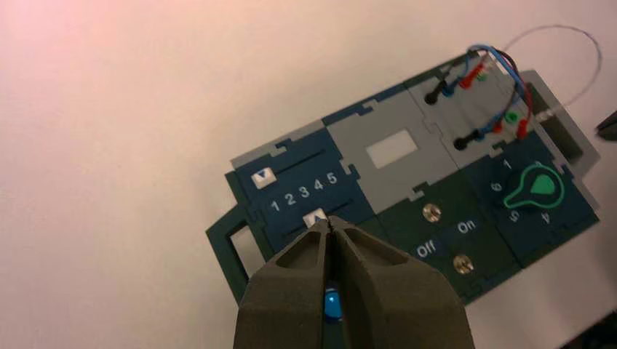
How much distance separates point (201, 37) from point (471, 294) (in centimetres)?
44.3

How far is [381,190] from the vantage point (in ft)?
0.993

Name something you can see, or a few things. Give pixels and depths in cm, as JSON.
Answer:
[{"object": "knob", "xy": [540, 191], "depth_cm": 28.9}]

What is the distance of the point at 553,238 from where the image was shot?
30.0cm

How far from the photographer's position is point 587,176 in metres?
0.410

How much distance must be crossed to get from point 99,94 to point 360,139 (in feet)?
1.111

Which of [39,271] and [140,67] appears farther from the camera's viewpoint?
[140,67]

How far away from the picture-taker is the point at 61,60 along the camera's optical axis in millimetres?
410

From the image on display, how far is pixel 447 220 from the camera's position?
0.299m

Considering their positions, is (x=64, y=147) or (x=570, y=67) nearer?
(x=64, y=147)

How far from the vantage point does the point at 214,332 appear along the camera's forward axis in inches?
13.38

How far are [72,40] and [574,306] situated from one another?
71.7 cm

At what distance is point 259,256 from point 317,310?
29.6 centimetres

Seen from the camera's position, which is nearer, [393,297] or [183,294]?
[393,297]

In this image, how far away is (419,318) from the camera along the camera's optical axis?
0.069 m

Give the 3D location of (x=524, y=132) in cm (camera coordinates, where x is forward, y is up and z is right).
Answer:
(30.1, 4.2, 20.9)

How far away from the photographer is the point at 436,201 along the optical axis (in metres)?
0.303

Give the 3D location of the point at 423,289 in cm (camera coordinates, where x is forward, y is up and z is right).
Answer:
(7.4, -2.7, 2.7)
